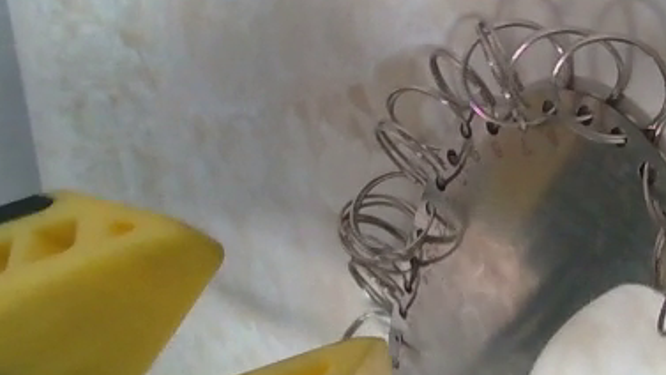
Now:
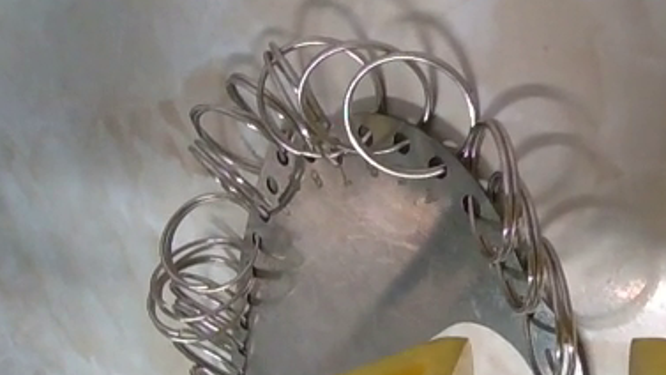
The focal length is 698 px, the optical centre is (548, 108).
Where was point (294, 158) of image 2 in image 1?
[478, 131]
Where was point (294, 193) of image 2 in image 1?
[472, 164]
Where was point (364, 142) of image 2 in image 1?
[550, 114]
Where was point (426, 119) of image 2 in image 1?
[615, 95]
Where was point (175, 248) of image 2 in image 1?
[349, 221]
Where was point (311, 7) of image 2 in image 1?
[507, 0]
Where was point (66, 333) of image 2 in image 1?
[231, 302]
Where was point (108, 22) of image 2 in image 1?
[311, 17]
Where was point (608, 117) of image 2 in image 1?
out of view
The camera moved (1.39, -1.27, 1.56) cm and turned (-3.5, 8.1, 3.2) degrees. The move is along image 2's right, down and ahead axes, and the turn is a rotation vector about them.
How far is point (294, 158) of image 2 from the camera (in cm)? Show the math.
In image 1: (478, 131)
Lens distortion: small
Corrected for the turn = (478, 131) rotated by (3.5, -8.1, -3.2) degrees = (377, 95)
Shift in x = 377 − 294 = 83 px
Pixels from centre = 377 − 548 = -171 px
Depth = (focal length × move right − pixels from centre × move ahead) / shift = (698 × 1.39 − (-171) × 1.56) / 83 = (970.22 − (-266.76)) / 83 = 1236.98 / 83 = 14.9 cm
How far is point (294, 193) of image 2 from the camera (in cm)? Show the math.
In image 1: (472, 164)
Lens distortion: small
Corrected for the turn = (472, 164) rotated by (3.5, -8.1, -3.2) degrees = (373, 129)
Shift in x = 373 − 294 = 79 px
Pixels from centre = 373 − 548 = -175 px
Depth = (focal length × move right − pixels from centre × move ahead) / shift = (698 × 1.39 − (-175) × 1.56) / 79 = (970.22 − (-273)) / 79 = 1243.22 / 79 = 15.7 cm
